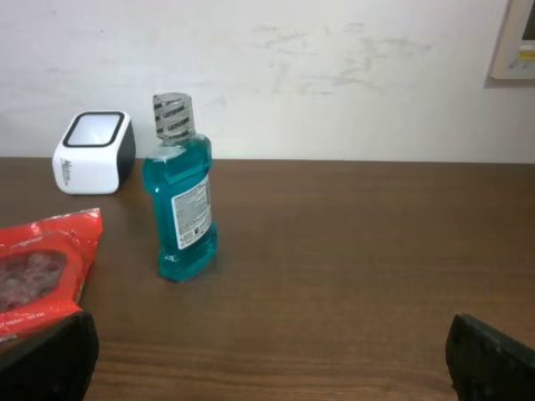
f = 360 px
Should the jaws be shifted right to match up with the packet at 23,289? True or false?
false
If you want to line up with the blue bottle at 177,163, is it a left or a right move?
left
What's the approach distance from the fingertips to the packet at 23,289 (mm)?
172 millimeters
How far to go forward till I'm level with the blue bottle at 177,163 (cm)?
21.4 centimeters
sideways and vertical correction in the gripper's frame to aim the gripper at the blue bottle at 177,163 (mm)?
left by 78 millimeters and down by 26 millimeters
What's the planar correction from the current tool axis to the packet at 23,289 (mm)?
left by 210 millimeters and down by 125 millimeters
